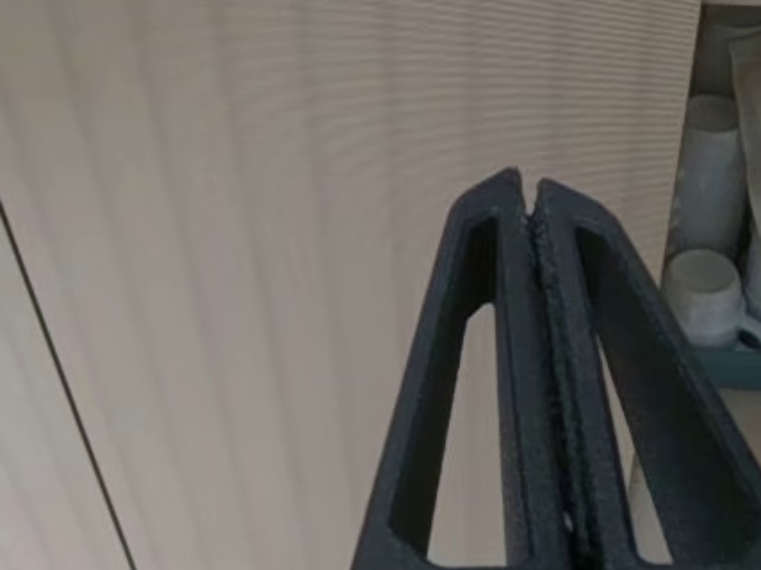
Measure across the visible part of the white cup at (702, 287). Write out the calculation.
True size ≈ 8.1 cm
Edge pixels: (684, 252), (733, 347)
Apparent size = √((733 − 684)² + (347 − 252)²) = 107 px
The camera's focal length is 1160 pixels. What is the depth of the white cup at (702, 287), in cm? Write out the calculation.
Depth = focal length × true size ÷ apparent size = 1160 × 8.1 ÷ 107 = 87.8 cm
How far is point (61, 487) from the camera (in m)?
0.93
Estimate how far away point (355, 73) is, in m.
0.62
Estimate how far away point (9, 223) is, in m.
0.73
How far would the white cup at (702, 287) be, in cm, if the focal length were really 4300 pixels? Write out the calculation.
Depth = focal length × true size ÷ apparent size = 4300 × 8.1 ÷ 107 = 325.5 cm
